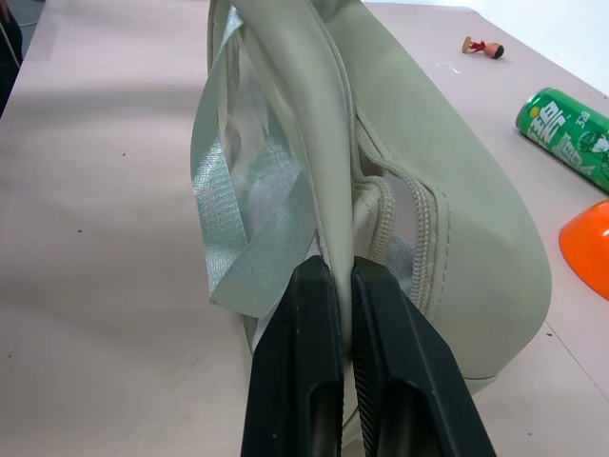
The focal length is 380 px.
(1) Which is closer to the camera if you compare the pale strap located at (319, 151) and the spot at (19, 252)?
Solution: The pale strap located at (319, 151)
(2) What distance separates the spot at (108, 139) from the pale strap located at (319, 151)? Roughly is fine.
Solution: 30 cm
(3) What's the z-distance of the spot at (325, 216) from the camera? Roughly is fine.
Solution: 9 cm
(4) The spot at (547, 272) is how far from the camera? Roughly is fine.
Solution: 11 cm
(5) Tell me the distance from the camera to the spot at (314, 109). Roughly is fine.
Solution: 10 cm
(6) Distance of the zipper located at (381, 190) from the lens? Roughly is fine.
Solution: 10 cm
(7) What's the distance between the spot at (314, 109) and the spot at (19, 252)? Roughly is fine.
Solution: 24 cm
